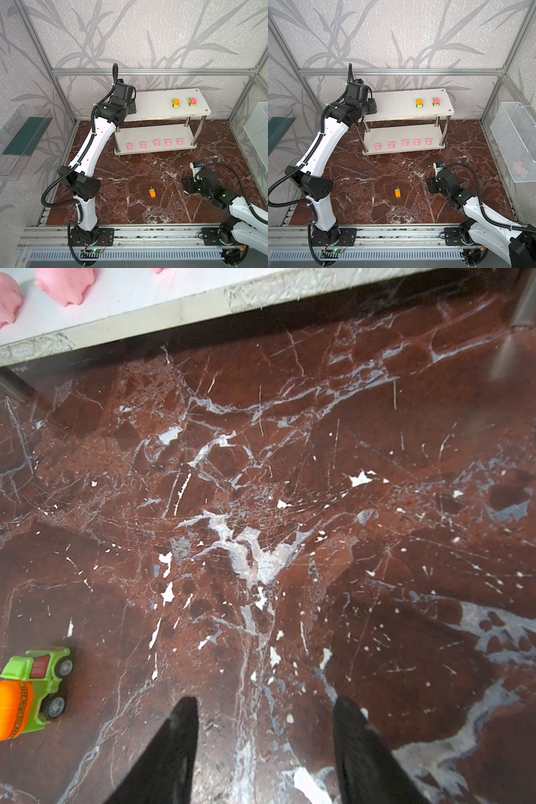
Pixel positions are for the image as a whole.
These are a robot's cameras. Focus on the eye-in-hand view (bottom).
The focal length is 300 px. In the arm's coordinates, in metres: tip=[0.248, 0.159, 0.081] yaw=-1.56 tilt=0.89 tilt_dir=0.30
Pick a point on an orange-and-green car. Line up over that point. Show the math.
Orange-and-green car: pixel (23, 695)
Where the gripper would land: (305, 691)
Error right in the image ≈ -0.166 m
Error up in the image ≈ -0.002 m
Image right, in the arm's axes = (cos(yaw), sin(yaw)) = (cos(-1.56), sin(-1.56)) = (0.011, -1.000)
Image up, in the arm's axes = (-sin(yaw), cos(yaw)) = (1.000, 0.011)
Move = error right · image right + error up · image up = -0.166 · (0.011, -1.000) + (-0.002) · (1.000, 0.011) = (-0.004, 0.166) m
New position = tip + move = (0.248, 0.159) + (-0.004, 0.166) = (0.244, 0.325) m
Length of the move = √((-0.004)² + 0.166²) = 0.166 m
Lined up before the move (within 0.02 m)? 0.166 ≥ 0.02, so no
